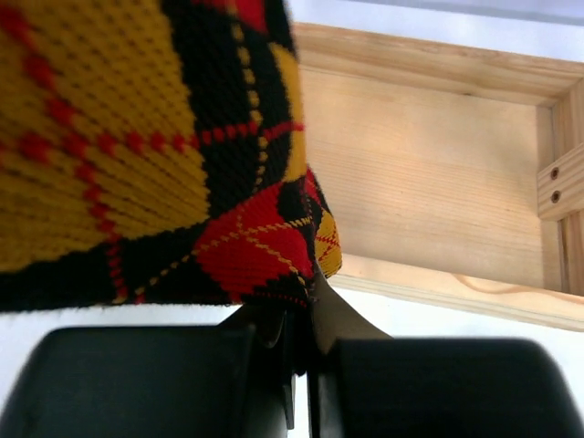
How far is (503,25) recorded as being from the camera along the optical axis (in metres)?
0.411

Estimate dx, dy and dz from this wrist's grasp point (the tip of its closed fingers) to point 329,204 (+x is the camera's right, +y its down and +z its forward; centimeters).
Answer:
(2.9, -3.2, 17.5)

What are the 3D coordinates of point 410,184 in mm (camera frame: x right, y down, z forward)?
(106, -32, 332)

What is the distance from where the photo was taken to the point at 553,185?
1.013ft

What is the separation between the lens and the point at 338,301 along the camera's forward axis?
0.097m

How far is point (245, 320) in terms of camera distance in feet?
0.273

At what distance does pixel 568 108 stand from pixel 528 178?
0.075 m

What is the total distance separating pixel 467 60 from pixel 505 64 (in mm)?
35

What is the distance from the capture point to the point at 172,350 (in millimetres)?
33

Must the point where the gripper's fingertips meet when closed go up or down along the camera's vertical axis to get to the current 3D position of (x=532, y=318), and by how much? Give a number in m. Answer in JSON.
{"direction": "down", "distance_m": 0.056}

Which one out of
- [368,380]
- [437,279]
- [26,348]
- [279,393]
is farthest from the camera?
[26,348]

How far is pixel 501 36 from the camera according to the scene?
40.4 centimetres

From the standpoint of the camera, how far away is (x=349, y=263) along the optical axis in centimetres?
25.8

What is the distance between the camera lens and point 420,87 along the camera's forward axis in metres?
0.368

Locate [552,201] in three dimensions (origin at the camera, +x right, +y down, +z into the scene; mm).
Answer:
(223, -16, 307)

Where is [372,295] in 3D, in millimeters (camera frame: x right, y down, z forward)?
(64, 64, 300)

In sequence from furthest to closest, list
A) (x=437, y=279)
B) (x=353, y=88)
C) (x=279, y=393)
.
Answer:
1. (x=353, y=88)
2. (x=437, y=279)
3. (x=279, y=393)

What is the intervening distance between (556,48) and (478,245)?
267 mm

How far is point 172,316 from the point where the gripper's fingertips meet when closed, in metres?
0.190

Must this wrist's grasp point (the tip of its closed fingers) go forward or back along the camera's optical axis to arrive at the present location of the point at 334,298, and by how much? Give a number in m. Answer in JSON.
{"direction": "back", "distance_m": 0.050}

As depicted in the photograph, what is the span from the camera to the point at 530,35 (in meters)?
0.406

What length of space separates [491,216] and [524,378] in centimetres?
33.0

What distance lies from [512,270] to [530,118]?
0.539 feet

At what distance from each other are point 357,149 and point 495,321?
0.193 m

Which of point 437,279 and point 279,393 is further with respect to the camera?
point 437,279

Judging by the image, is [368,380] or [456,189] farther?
[456,189]
